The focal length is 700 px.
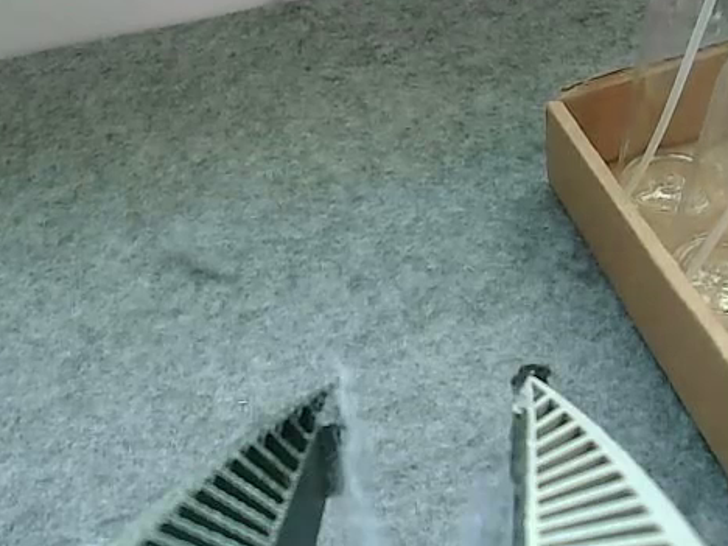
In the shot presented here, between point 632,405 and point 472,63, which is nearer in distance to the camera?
point 632,405

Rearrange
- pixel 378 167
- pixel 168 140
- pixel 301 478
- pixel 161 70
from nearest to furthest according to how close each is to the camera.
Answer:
pixel 301 478 → pixel 378 167 → pixel 168 140 → pixel 161 70

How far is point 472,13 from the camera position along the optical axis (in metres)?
0.385

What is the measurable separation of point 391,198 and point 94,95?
19.2 cm

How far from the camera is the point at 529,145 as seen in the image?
313 millimetres

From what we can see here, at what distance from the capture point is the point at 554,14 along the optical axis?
0.371 m

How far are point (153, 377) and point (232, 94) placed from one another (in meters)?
0.172

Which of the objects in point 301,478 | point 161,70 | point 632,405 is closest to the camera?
point 301,478

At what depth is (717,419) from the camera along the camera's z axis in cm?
20.2

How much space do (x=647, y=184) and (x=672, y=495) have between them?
12.3 centimetres

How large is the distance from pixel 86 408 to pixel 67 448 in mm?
16

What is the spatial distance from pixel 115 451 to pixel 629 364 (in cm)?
18.0

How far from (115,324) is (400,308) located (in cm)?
11.6

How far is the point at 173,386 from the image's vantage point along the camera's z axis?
261 millimetres

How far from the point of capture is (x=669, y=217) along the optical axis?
0.894 feet

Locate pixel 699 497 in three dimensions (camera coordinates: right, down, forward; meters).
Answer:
(0.098, 0.066, 0.205)

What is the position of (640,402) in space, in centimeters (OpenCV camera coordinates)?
(8.9, 4.2, 22.6)

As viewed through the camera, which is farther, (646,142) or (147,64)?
(147,64)

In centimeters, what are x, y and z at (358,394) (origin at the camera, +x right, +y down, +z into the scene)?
(-0.2, 4.3, 24.5)

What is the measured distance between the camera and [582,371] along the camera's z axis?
23.6cm

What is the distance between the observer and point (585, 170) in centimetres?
25.2

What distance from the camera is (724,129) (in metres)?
0.214

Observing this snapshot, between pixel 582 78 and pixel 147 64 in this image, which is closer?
pixel 582 78
